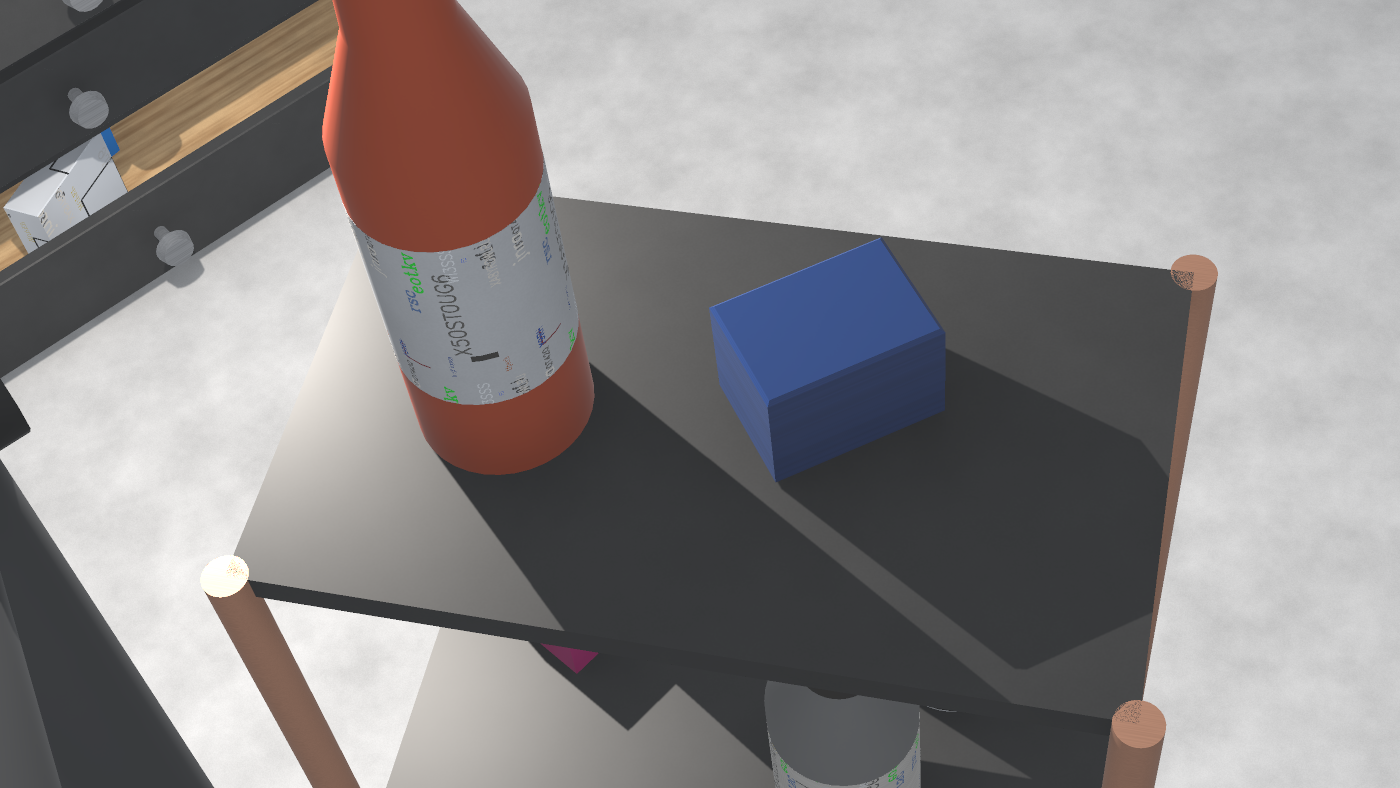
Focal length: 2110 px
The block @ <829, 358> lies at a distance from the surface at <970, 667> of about 103 mm.
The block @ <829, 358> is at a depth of 652 mm.
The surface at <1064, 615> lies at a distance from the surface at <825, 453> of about 93 mm.
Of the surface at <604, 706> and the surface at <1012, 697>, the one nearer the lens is the surface at <1012, 697>.
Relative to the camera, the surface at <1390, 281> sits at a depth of 1507 mm.
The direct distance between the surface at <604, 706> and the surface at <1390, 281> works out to 851 mm.
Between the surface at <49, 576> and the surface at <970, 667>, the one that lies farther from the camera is the surface at <49, 576>.
